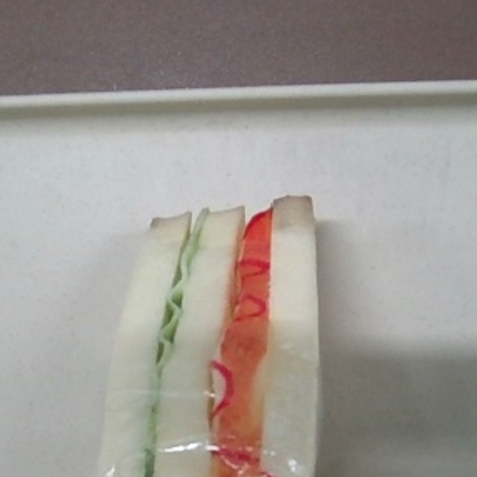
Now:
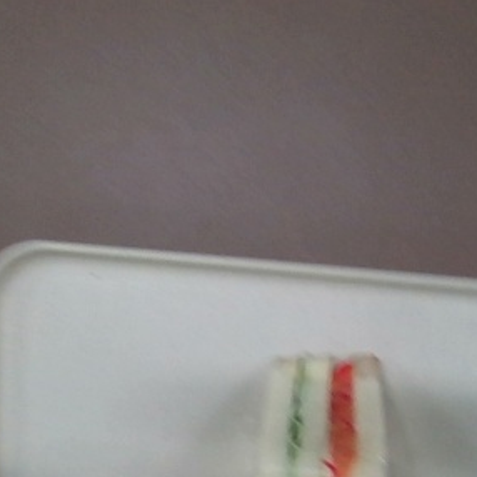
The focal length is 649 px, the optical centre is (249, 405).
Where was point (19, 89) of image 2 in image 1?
out of view
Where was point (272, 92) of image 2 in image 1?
out of view
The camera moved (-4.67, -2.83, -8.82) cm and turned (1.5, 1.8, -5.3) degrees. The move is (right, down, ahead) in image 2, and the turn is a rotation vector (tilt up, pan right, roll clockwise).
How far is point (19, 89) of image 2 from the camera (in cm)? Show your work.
Match in image 1: out of view, so can't triangulate
Depth by eye ~ 28.8 cm
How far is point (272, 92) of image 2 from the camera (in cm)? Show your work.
Match in image 1: out of view, so can't triangulate
Depth by eye ~ 27.7 cm
